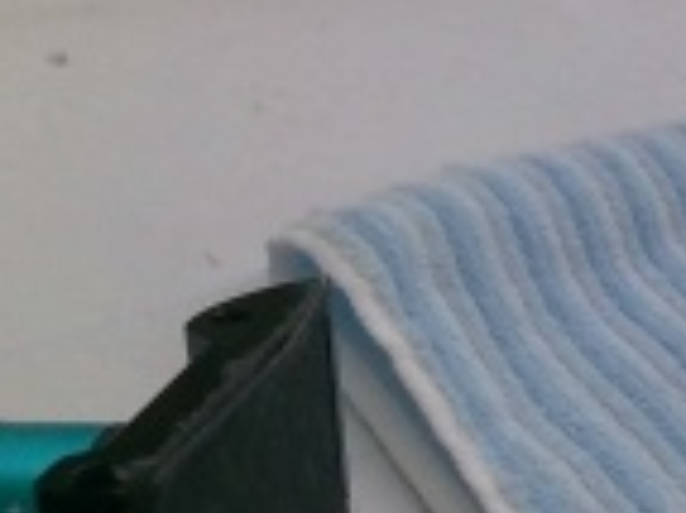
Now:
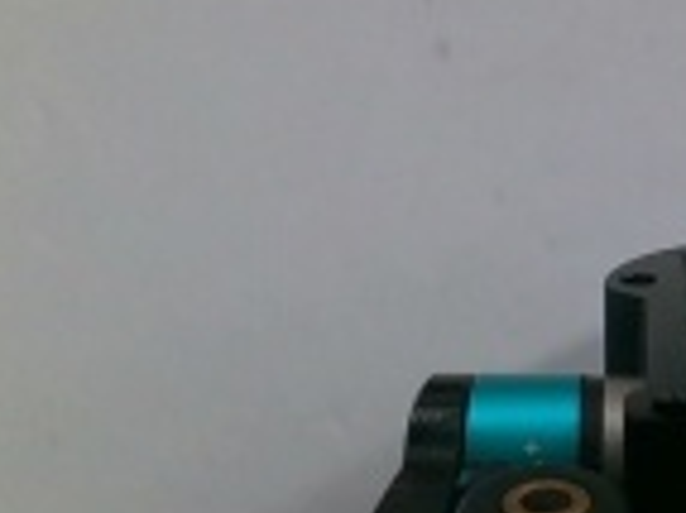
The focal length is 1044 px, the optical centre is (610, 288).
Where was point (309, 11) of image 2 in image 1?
[189, 87]
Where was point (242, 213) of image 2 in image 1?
[139, 159]
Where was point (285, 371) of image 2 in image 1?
[152, 216]
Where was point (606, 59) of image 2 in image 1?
[348, 120]
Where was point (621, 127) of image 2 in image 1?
[348, 146]
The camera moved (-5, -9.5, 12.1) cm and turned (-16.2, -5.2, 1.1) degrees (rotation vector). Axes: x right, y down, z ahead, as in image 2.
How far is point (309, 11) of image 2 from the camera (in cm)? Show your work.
In image 1: (189, 87)
Lens distortion: small
With the camera's turn undone = (189, 87) rotated by (16.2, 5.2, -1.1) degrees = (254, -225)
Disparity in y = -225 − 11 = -236 px
Pixels from centre = -225 − 288 = -513 px
Depth = (focal length × move down − pixels from centre × move ahead) / disparity = (1044 × (-9.5) − (-513) × 12.1) / (-236) = (-9918 − (-6207.3)) / (-236) = -3710.7 / (-236) = 15.7 cm
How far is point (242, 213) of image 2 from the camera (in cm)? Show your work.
In image 1: (139, 159)
Lens distortion: small
With the camera's turn undone = (139, 159) rotated by (16.2, 5.2, -1.1) degrees = (213, -140)
Disparity in y = -140 − 213 = -353 px
Pixels from centre = -140 − 288 = -428 px
Depth = (focal length × move down − pixels from centre × move ahead) / disparity = (1044 × (-9.5) − (-428) × 12.1) / (-353) = (-9918 − (-5178.8)) / (-353) = -4739.2 / (-353) = 13.4 cm
